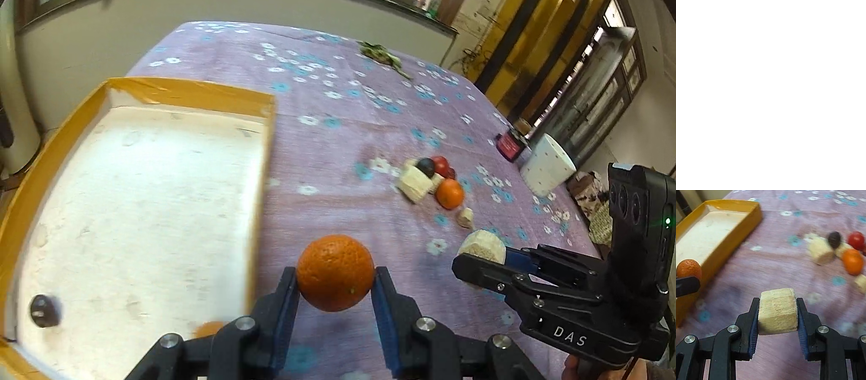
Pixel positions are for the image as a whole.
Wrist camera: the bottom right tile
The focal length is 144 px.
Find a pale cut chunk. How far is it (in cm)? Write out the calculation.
Location: (778, 311)
Edges: (758, 312), (797, 310)
Apparent span = sqrt((797 - 758)**2 + (312 - 310)**2) = 39 px
Real span ~ 2.7 cm
Depth = focal length * real span / apparent span = 144 * 2.7 / 39 = 10.0 cm
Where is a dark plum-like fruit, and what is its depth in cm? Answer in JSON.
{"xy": [835, 239], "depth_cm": 19.0}
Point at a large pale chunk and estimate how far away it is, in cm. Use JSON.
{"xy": [820, 251], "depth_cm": 19.1}
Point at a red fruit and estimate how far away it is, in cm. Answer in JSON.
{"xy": [856, 239], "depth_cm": 19.1}
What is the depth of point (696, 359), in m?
0.054
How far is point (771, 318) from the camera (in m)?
0.092
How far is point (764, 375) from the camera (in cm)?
13.2
